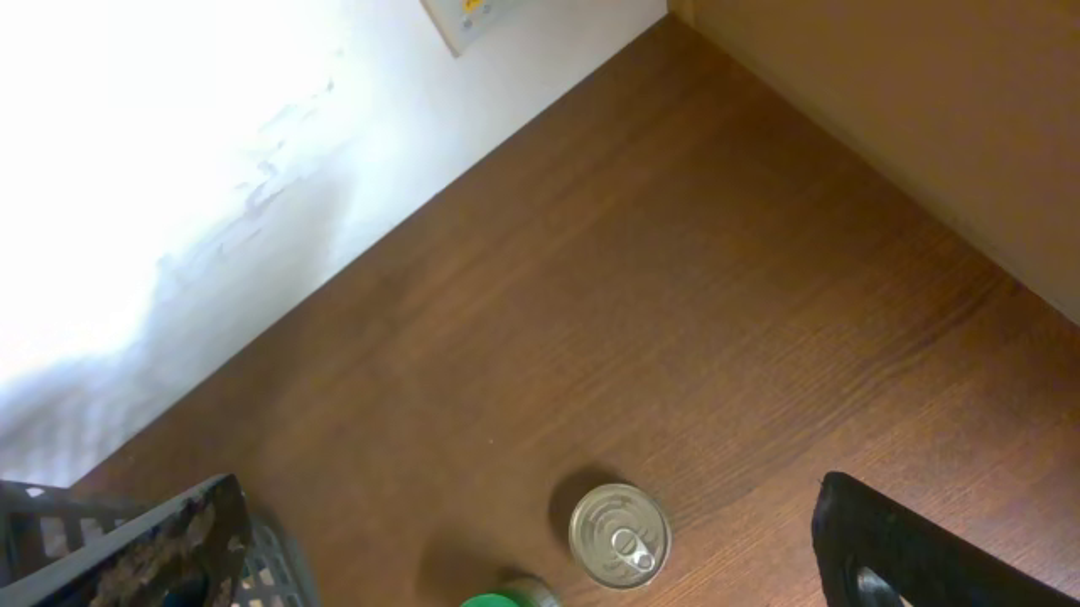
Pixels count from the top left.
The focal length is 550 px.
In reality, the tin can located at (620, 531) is 0.075 m wide.
